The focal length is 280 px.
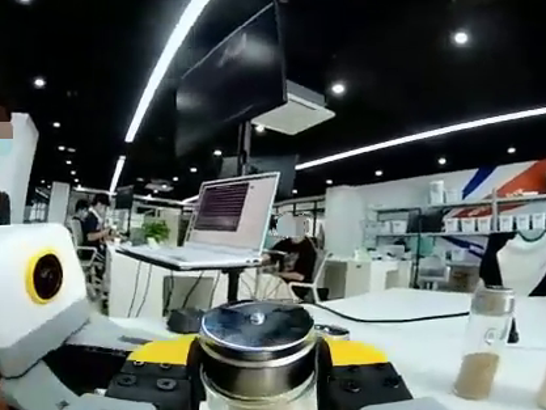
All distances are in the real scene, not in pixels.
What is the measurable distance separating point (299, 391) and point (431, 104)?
4.13m

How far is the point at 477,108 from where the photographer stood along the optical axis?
119.42 inches

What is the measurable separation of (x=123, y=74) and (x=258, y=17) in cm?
314.2

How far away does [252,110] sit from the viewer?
2.262ft

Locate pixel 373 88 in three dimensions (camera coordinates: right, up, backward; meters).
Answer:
(1.318, 1.514, -3.210)

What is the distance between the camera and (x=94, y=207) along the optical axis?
10.094 ft

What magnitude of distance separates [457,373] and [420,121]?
170.54 inches

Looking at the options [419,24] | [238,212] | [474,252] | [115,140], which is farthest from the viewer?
[115,140]

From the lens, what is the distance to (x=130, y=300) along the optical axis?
1731mm

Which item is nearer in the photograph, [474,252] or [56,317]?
[56,317]

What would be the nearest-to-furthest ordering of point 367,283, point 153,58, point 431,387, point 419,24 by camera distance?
point 431,387
point 419,24
point 153,58
point 367,283

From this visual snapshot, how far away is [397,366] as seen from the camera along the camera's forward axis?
30.3cm

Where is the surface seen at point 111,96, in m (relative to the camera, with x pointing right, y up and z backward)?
(-2.353, 1.641, -3.377)

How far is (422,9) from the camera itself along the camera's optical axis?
1.79 meters

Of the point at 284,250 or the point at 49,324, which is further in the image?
the point at 284,250

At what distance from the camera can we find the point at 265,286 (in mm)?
2289

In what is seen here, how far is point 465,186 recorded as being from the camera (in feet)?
14.10

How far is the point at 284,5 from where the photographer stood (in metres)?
2.07

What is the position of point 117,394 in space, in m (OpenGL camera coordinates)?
(-0.041, -0.050, -0.052)

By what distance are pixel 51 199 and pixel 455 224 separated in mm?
8637

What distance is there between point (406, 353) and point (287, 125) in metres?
3.43

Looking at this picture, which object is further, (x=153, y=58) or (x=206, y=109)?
(x=153, y=58)

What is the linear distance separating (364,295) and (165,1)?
2735 millimetres
